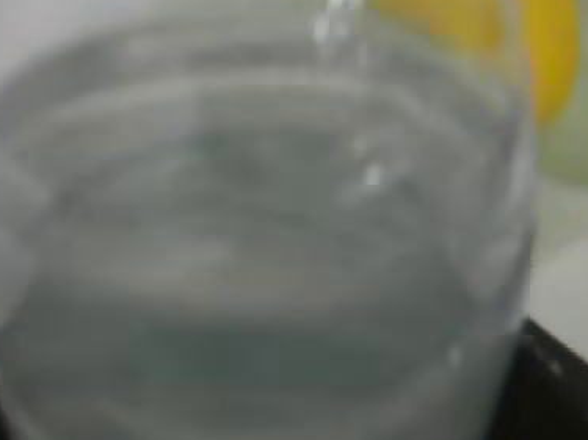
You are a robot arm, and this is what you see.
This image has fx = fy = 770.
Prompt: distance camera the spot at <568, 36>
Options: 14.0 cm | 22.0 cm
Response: 22.0 cm

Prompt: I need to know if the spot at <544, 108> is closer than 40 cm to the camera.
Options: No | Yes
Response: Yes

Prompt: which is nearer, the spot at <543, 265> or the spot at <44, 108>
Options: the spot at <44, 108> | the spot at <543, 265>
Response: the spot at <543, 265>

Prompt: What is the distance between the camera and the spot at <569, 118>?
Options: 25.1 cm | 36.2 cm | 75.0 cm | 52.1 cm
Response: 25.1 cm

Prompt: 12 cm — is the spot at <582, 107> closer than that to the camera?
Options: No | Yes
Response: No

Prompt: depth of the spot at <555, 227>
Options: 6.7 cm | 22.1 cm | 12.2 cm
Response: 22.1 cm

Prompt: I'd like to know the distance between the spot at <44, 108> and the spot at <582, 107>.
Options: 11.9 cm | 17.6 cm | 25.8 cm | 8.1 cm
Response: 17.6 cm

